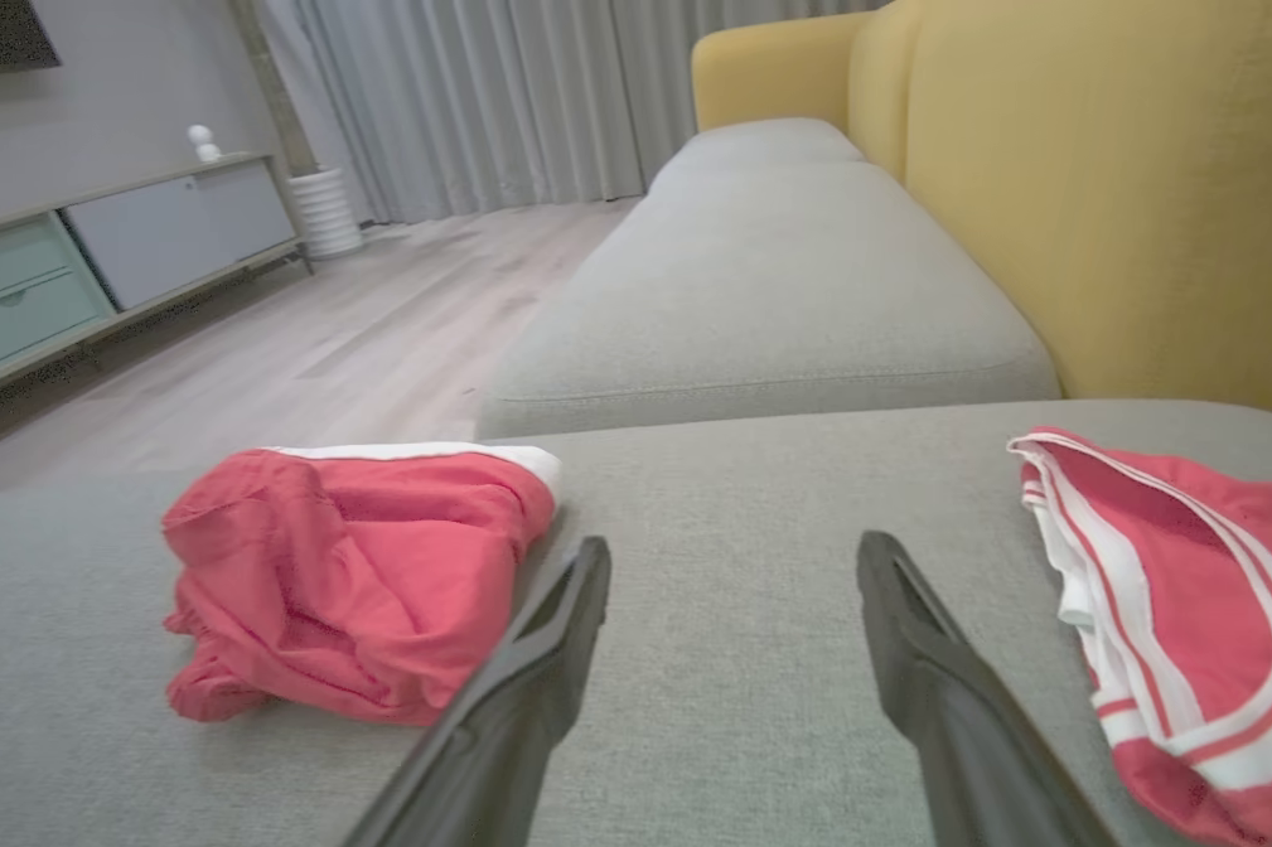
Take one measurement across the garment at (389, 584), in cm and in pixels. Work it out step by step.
Real span ~ 11.9 cm
Endpoints: (177, 584), (512, 584)
Span in the image = 512 - 177 = 335 px
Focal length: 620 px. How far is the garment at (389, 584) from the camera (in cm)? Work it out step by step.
Distance from the camera = focal length * real span / span in the image = 620 * 11.9 / 335 = 22.0 cm
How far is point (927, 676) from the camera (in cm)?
8.2
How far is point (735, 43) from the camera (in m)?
2.318
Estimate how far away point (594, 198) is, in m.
3.477
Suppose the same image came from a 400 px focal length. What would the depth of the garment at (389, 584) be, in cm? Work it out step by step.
Distance from the camera = focal length * real span / span in the image = 400 * 11.9 / 335 = 14.2 cm
